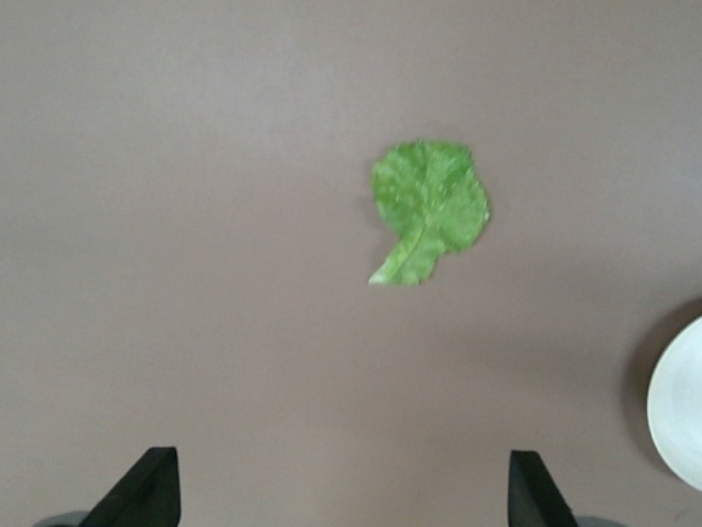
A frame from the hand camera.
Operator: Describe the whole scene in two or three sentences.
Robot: A piece of leafy green lettuce lies on a plain, brownish-grey surface. Part of a round white object shows at the right edge. Two dark gripper fingers reach in from the bottom of the view, spread apart with nothing between them.
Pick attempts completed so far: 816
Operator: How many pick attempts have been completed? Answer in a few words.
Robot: 816 pick attempts
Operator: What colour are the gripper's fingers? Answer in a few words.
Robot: Black
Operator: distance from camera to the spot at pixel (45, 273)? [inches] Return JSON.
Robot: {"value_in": 26.3}
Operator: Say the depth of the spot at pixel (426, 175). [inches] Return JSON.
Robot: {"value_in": 23.0}
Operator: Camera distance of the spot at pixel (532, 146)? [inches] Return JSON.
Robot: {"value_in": 22.5}
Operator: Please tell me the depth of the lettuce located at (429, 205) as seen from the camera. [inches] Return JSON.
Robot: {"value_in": 23.1}
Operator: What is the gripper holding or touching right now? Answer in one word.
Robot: Nothing
